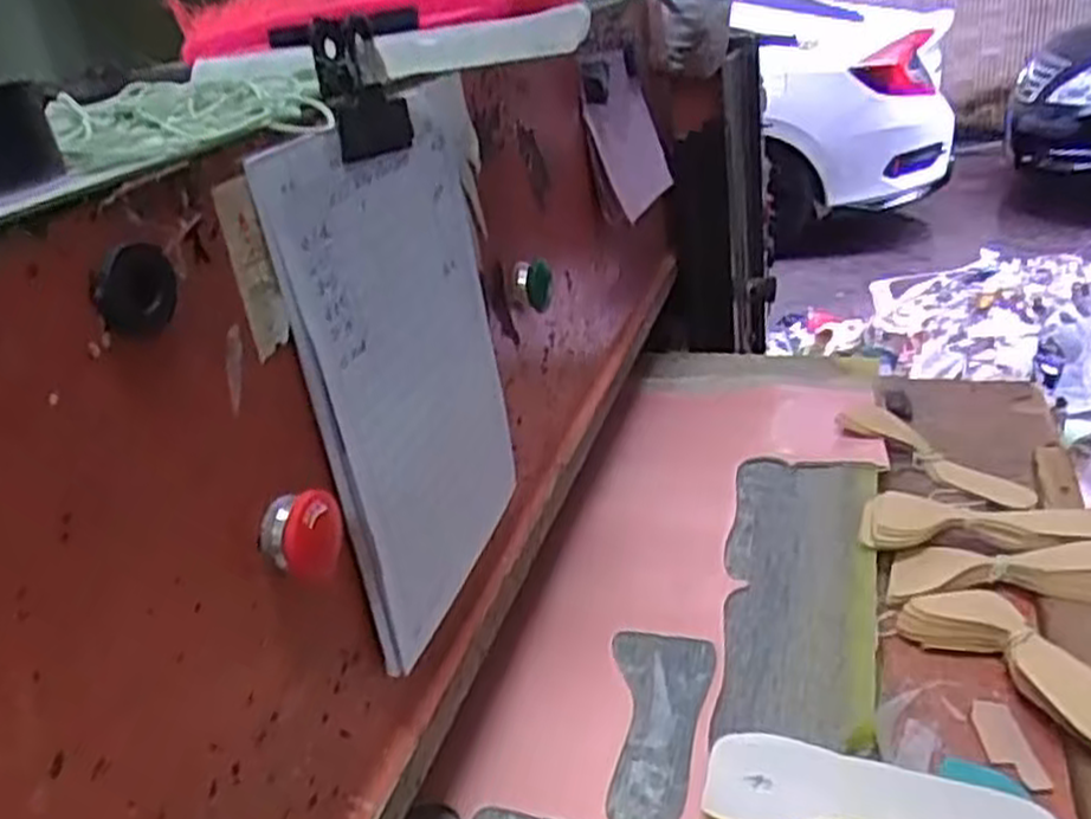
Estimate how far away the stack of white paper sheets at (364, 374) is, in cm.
50.6
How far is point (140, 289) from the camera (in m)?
0.308
